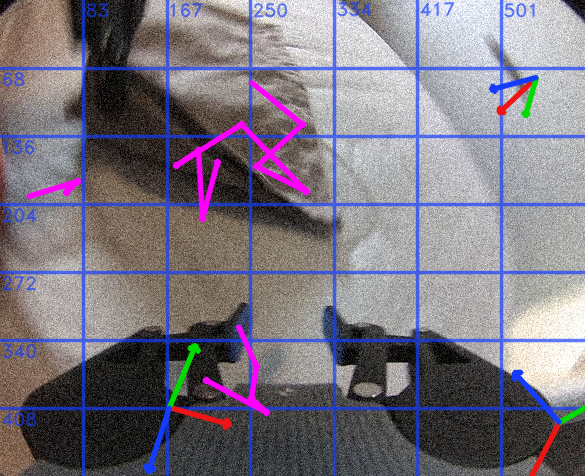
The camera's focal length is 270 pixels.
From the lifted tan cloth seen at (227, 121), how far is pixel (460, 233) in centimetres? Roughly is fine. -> 53 cm
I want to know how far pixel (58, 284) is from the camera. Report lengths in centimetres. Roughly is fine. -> 13 cm
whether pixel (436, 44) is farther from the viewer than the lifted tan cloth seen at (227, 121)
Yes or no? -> yes
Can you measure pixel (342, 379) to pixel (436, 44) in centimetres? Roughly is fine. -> 209 cm
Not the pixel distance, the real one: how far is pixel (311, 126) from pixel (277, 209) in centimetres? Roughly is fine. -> 13 cm
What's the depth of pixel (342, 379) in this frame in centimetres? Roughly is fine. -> 22 cm
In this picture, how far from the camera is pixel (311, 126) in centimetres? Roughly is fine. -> 30 cm
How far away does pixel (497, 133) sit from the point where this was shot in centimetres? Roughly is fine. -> 129 cm
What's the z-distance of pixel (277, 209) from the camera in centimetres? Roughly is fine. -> 25 cm
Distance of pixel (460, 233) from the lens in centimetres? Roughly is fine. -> 51 cm
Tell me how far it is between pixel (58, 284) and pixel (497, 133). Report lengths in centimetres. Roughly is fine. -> 207 cm
